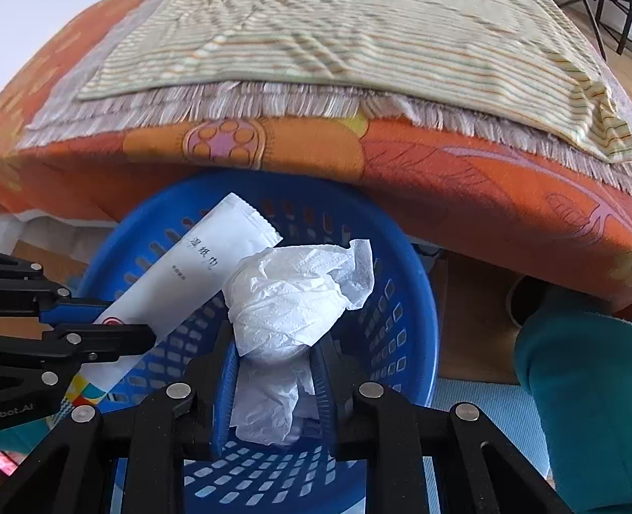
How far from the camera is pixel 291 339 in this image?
100 millimetres

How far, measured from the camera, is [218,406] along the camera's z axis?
2.88 inches

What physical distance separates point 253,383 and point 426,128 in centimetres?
15.5

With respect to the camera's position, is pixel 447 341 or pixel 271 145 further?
pixel 447 341

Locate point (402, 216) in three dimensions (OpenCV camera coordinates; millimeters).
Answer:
(53, -24, 189)

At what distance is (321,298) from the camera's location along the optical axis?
0.106 meters

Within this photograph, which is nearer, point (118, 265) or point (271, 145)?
point (271, 145)

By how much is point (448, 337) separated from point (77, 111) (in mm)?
507

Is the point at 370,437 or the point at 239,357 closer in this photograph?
the point at 370,437

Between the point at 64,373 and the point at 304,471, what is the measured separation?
198 mm

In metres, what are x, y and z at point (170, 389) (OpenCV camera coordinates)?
(-0.038, 0.036, 0.074)

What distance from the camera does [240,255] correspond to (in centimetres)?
16.3

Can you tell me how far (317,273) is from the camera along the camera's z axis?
0.360 ft

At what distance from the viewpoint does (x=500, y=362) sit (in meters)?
0.374

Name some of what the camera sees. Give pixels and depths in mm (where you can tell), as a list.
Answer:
- orange patterned sheet (436, 173): 150 mm
- fringed striped blanket (333, 42): 190 mm
- teal sleeve (602, 411)
- crumpled white tissue (291, 297): 104 mm
- packet (197, 271): 155 mm
- basket (405, 318): 188 mm

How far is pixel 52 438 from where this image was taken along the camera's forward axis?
46 millimetres

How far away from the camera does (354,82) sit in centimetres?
17.2

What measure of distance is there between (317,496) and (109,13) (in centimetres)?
79.2
